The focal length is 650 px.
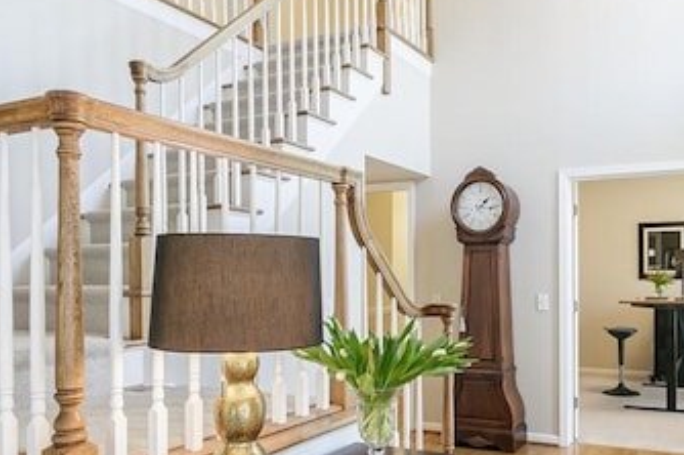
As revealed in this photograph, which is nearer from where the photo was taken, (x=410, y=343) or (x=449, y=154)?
(x=410, y=343)

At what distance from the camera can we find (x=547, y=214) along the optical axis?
4.74 metres

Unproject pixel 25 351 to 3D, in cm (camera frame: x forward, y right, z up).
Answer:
(268, -119, -49)

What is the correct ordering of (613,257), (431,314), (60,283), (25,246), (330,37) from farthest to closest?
(613,257)
(330,37)
(25,246)
(431,314)
(60,283)

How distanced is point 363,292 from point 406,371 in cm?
99

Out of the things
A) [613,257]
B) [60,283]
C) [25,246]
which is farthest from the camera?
[613,257]

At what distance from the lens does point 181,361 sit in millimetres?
3124

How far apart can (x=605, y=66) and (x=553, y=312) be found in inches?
72.2

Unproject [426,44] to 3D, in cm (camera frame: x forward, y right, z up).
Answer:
(528, 70, 146)

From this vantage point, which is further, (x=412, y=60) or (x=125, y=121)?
(x=412, y=60)

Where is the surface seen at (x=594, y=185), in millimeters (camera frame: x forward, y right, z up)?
(7632, 3086, 515)

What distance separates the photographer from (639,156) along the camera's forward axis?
4415mm

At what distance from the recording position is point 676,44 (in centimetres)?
433

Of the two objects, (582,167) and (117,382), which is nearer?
(117,382)

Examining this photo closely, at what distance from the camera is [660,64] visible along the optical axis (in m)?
4.38

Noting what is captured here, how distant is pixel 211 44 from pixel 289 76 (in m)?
0.82

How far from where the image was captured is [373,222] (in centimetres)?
784

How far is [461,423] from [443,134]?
2259 millimetres

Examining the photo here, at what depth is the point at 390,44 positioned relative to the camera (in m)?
4.68

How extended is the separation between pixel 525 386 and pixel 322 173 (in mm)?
3217

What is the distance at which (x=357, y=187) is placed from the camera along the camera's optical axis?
2481 millimetres

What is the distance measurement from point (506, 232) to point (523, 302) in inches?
22.3

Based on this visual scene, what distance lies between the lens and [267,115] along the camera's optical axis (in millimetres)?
3747
